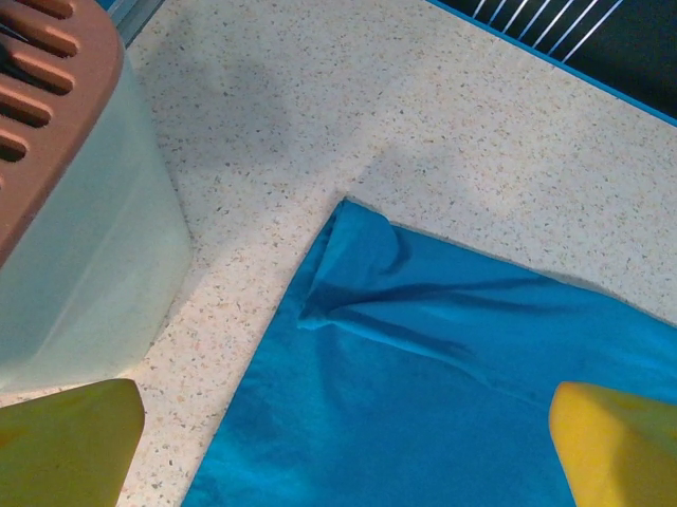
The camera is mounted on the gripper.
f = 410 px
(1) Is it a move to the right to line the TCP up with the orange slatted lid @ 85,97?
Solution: no
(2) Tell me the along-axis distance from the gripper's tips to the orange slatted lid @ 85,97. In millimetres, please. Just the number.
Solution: 52
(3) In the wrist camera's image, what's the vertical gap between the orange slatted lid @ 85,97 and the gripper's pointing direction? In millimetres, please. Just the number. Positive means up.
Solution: 60
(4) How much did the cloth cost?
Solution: I can't tell what the cloth cost from a photo.
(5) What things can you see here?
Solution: I can see a blue cloth on a speckled pale surface, a translucent container with a slotted brownish-orange top, part of a dark blue-edged object with thin metal bars, and two yellow gripper fingertips.
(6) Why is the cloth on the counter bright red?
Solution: The cloth is actually blue, not red.
